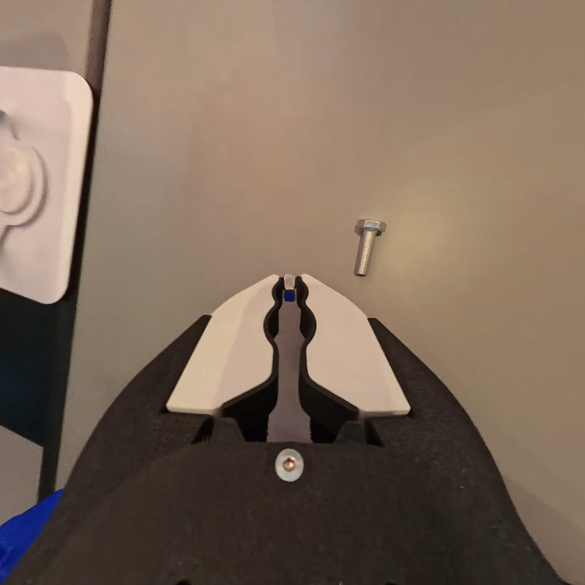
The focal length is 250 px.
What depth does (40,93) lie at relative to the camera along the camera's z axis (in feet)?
0.796

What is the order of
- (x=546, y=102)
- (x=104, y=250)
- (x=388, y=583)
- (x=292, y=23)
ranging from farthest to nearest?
(x=104, y=250) > (x=292, y=23) > (x=546, y=102) > (x=388, y=583)

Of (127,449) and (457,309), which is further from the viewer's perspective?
(457,309)

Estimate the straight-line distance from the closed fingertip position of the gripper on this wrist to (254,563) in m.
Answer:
0.118

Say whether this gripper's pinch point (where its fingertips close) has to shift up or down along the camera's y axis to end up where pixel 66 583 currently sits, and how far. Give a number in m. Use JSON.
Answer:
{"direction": "down", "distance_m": 0.050}

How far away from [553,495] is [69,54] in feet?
1.744

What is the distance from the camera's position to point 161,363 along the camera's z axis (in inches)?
2.96

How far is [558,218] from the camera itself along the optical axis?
0.495 feet

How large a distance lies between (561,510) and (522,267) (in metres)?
0.159

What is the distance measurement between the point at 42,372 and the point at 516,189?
17.97 inches

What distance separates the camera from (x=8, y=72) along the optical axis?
0.252 metres

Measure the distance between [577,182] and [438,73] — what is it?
109mm

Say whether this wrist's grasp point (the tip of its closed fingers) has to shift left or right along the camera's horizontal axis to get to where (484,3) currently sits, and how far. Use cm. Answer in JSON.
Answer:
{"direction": "right", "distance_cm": 12.1}

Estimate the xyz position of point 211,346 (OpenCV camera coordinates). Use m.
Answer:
(-0.027, 0.018, 0.082)

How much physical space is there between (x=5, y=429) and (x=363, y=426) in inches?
17.41

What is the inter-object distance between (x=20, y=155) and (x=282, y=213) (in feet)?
0.905

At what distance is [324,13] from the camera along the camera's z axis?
177 millimetres

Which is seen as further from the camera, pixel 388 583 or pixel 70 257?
pixel 70 257

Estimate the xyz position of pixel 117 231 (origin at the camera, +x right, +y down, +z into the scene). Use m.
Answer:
(-0.166, -0.058, 0.233)

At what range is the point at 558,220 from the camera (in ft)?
0.495

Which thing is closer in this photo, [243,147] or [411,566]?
[411,566]

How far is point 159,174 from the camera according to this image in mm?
219

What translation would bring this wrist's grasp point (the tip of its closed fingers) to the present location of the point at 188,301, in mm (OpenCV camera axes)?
(-92, 16, 74)

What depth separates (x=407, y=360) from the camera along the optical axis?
7.9 centimetres

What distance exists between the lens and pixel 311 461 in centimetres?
5.0

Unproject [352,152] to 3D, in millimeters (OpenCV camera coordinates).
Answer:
(43, -102, 178)

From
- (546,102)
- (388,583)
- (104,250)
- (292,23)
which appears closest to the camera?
(388,583)
